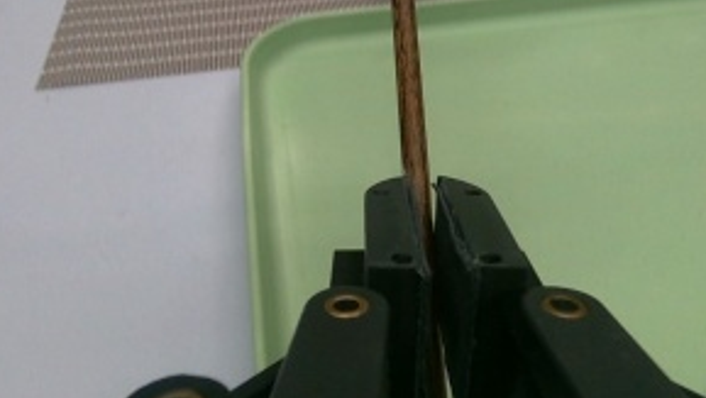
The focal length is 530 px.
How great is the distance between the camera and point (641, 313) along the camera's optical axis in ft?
0.497

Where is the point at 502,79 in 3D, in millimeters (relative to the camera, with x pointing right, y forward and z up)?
(63, 223, 51)

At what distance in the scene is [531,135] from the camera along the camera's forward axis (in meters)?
0.200

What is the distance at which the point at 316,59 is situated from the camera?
235mm

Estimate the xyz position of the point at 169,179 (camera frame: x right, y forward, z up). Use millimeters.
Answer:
(-66, 194, 7)

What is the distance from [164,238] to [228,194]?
0.026m

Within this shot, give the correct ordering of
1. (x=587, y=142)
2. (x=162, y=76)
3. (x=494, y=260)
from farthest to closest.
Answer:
(x=162, y=76) > (x=587, y=142) > (x=494, y=260)

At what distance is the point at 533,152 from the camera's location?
19.4cm

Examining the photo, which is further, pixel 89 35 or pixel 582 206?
pixel 89 35

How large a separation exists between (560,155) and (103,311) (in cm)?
16.2

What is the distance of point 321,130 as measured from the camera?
0.673 ft

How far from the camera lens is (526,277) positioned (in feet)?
0.246

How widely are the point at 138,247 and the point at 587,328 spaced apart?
14.8 centimetres

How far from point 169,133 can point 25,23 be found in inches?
4.86

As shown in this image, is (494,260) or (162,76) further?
(162,76)

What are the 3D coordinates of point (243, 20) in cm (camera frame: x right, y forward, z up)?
(-5.4, 26.1, 8.8)

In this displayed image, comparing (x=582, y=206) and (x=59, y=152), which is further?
(x=59, y=152)

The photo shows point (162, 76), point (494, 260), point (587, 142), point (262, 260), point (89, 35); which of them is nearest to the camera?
point (494, 260)

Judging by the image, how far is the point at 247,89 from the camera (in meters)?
0.203

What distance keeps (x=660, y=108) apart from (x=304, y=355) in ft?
0.669

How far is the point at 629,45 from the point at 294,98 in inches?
6.10

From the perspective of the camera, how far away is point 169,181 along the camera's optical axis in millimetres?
193

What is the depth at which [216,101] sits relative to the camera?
222 mm
